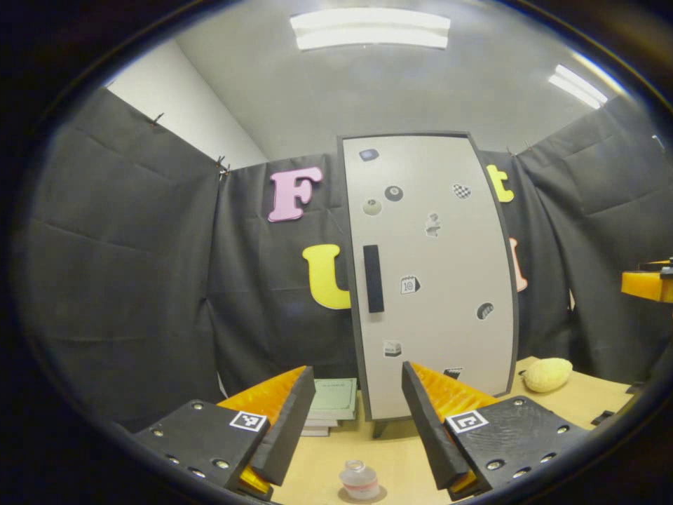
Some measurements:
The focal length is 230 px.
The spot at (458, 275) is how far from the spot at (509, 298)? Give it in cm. Looks like 16.1 centimetres.
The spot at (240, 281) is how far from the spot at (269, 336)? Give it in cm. Looks like 33.2 centimetres.
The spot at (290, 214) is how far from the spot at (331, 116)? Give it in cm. Looks like 197.2 centimetres.
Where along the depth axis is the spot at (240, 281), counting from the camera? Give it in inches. 40.8 inches, roughly.
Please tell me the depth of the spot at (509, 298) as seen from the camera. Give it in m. The depth is 0.417 metres.
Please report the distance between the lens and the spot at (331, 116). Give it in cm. It's roughly 224.1 centimetres from the lens.
